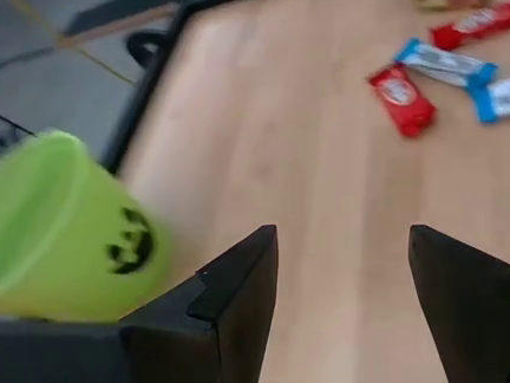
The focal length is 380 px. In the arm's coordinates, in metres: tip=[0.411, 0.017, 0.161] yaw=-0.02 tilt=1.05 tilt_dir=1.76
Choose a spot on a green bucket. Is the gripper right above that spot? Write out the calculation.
Green bucket: at (51, 250)
Where the gripper would land: (421, 370)
Gap right in the image ≈ -0.209 m
Gap up in the image ≈ 0.064 m
Image right, in the arm's axes = (cos(yaw), sin(yaw)) = (cos(-0.02), sin(-0.02)) = (1.000, -0.020)
Image up, in the arm's axes = (-sin(yaw), cos(yaw)) = (0.020, 1.000)
Move = gap right * image right + gap up * image up = -0.209 * (1.000, -0.020) + 0.064 * (0.020, 1.000) = (-0.208, 0.068) m
Target = tip + move = (0.411, 0.017) + (-0.208, 0.068) = (0.203, 0.085) m
Distance to move = sqrt((-0.208)^2 + 0.068^2) = 0.219 m
Lined up (within 0.02 m)? 0.219 >= 0.02, so no
